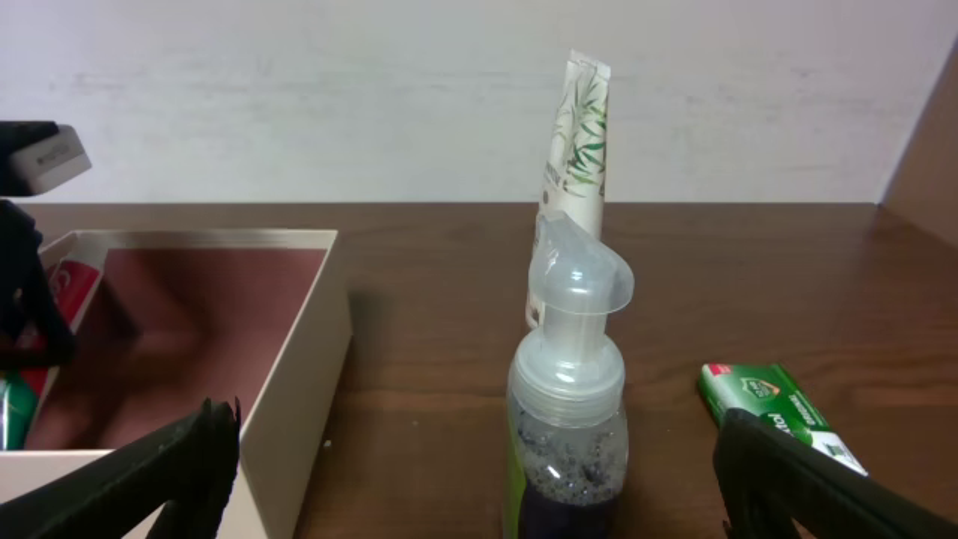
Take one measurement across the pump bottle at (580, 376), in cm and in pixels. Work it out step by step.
Real size ≈ 4.1 cm
Opposite edges: (509, 374), (625, 378)
Apparent size = √((625 - 509)² + (378 - 374)²) = 116 px
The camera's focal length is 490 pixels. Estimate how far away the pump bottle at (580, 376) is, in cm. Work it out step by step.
Distance from the camera = focal length × real size / apparent size = 490 × 4.1 / 116 = 17.3 cm
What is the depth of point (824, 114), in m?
0.570
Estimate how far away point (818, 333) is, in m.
0.395
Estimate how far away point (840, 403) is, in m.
0.330
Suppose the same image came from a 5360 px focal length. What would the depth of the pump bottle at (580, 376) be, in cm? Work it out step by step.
Distance from the camera = focal length × real size / apparent size = 5360 × 4.1 / 116 = 189.4 cm
